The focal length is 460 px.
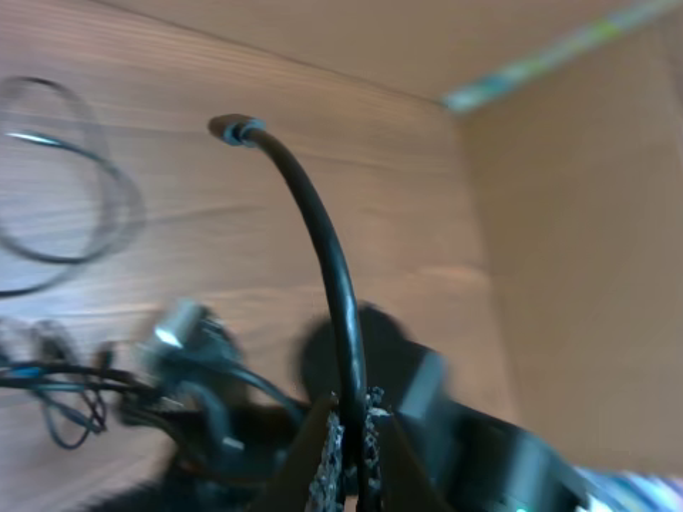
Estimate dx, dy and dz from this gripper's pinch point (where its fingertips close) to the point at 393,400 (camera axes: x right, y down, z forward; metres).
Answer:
(0.020, 0.028, 0.101)

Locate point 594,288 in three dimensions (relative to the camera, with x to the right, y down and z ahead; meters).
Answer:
(0.492, 0.062, 0.880)

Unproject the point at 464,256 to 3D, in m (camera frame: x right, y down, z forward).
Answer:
(0.268, 0.001, 0.997)

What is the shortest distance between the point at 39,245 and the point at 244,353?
261 millimetres

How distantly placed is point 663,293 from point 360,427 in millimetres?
910

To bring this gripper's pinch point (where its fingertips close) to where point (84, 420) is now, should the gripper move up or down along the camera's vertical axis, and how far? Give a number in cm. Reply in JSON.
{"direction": "down", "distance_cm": 13.3}

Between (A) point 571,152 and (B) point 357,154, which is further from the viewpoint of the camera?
(A) point 571,152

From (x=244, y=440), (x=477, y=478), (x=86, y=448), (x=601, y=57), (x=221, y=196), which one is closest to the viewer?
(x=477, y=478)

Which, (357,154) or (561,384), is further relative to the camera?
(561,384)

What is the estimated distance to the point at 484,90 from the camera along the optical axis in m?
1.017

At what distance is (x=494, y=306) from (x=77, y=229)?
0.836 m

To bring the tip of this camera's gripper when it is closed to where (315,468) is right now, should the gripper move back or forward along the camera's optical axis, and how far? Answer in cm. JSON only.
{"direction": "back", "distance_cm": 3.0}

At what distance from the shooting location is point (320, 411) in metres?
0.084

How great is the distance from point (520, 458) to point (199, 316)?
19.2 centimetres

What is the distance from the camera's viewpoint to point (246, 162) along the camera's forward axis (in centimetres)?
67.1

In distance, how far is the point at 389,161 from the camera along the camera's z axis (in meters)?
0.889

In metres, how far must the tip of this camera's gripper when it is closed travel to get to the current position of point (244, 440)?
0.190

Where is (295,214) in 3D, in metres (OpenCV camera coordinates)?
(-0.070, -0.064, 0.710)

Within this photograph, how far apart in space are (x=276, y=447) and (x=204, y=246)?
0.388m

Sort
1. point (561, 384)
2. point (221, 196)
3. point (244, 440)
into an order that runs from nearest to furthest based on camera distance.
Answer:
point (244, 440) < point (221, 196) < point (561, 384)

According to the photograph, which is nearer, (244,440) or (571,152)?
(244,440)

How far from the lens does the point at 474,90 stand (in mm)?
1018

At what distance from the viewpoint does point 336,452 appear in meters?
0.074

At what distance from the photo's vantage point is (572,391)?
0.920 m

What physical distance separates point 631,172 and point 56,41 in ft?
2.982

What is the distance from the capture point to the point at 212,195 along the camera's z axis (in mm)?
624

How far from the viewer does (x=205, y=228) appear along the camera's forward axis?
0.608 m
